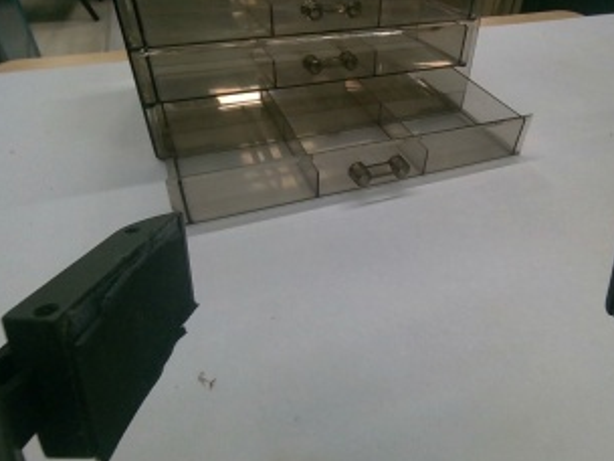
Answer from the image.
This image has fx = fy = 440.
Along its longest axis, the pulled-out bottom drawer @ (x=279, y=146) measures 23.1 cm.
